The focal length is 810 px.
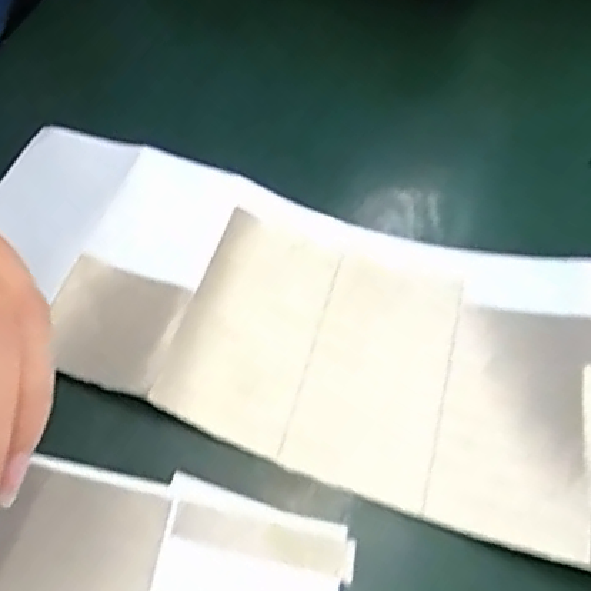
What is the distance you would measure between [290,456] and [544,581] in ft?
0.224

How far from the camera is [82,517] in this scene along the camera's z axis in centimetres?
21.4

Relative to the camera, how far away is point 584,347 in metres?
0.261

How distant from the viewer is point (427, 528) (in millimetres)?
233

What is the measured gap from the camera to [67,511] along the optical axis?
8.45 inches

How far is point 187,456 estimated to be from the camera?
0.231 metres

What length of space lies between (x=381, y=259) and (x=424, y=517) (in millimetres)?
84

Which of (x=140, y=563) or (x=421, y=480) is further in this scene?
(x=421, y=480)

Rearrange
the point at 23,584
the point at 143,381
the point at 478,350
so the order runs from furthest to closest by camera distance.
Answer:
1. the point at 478,350
2. the point at 143,381
3. the point at 23,584

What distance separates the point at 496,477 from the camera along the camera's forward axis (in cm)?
24.1

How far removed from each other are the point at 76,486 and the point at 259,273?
0.089 m

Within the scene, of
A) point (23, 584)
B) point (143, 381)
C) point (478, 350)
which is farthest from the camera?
point (478, 350)

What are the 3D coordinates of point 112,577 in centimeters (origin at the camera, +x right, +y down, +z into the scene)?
(-4.6, 6.9, 20.8)

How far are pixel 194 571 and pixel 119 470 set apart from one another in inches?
1.29

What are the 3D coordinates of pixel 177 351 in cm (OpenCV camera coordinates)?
(-3.5, 1.7, 24.4)

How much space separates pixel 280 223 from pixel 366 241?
3.0cm

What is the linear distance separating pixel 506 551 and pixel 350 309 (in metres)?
0.081

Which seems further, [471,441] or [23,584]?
[471,441]

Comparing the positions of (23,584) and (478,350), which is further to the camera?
(478,350)

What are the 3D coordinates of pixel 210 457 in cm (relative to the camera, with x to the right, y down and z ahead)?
(-2.4, 4.4, 23.3)

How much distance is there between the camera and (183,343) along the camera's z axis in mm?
246

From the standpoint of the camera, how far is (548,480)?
0.784ft

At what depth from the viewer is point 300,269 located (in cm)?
27.4
